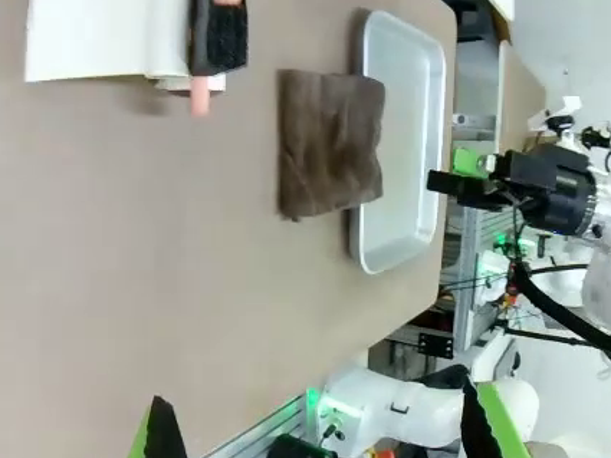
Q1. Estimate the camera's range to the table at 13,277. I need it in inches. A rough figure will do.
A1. Close to 12 in.

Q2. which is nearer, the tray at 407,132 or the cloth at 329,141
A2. The cloth sits closer.

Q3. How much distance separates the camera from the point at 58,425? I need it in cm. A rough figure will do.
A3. 34 cm from the camera.

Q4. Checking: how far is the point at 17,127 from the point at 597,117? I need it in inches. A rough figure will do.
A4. Approximately 144 in.

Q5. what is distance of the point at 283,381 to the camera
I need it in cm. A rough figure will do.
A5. Maybe 60 cm.

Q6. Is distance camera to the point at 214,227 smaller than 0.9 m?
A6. yep

